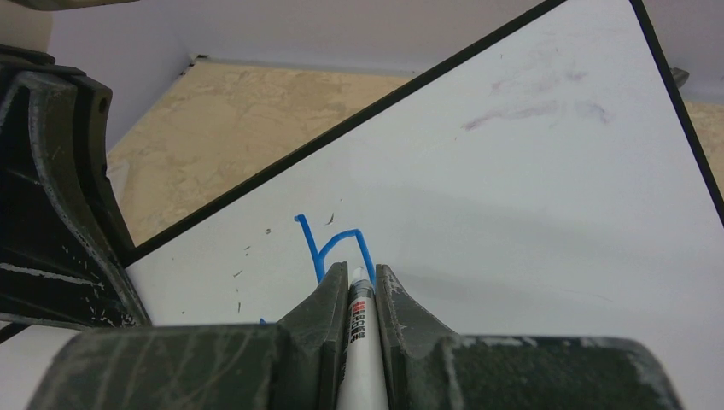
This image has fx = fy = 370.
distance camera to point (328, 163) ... 0.187 meters.
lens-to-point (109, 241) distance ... 0.174 meters.
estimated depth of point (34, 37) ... 0.149 meters.
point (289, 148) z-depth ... 0.545 meters.
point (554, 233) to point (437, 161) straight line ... 0.078 meters.
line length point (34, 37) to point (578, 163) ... 0.260 meters.
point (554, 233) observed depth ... 0.205 meters.
